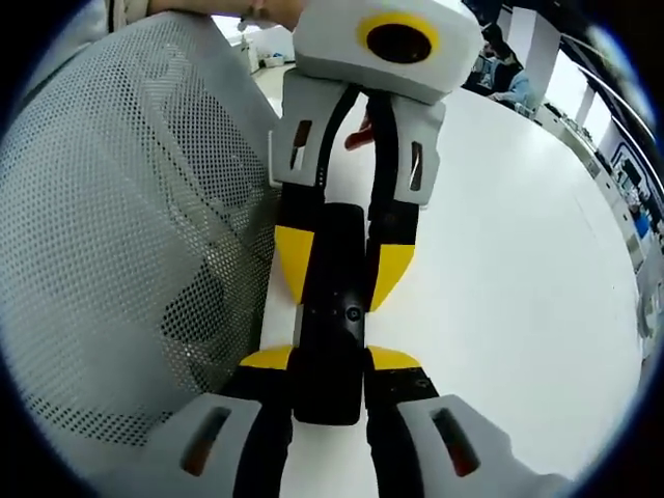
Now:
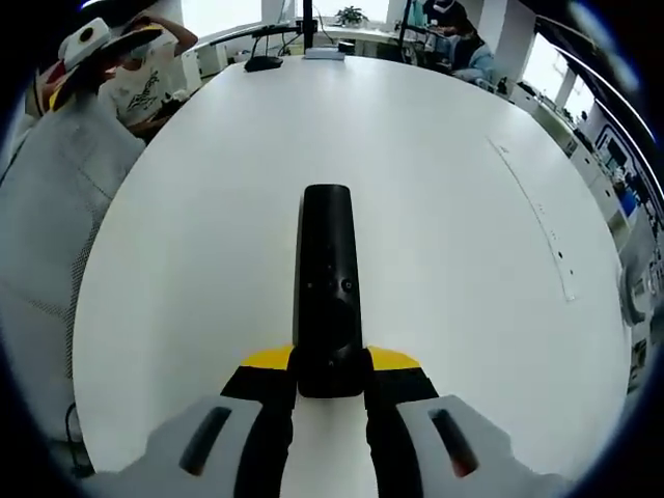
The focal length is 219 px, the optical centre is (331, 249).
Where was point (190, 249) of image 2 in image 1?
[490, 305]
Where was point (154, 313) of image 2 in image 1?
[471, 382]
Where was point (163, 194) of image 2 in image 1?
hidden
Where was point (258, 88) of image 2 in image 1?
hidden
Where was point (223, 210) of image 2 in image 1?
[498, 263]
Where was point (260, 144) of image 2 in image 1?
[481, 190]
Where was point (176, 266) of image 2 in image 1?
[484, 324]
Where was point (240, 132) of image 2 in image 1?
[447, 165]
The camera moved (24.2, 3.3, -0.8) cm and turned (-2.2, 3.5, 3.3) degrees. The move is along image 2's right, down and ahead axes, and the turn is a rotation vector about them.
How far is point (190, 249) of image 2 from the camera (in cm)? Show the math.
Same point in image 1: (490, 305)
Lens distortion: too large to triangulate
Depth by eye ≈ 15.6 cm
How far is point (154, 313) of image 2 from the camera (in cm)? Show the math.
Same point in image 1: (471, 382)
Lens distortion: too large to triangulate
Depth by eye ≈ 12.8 cm
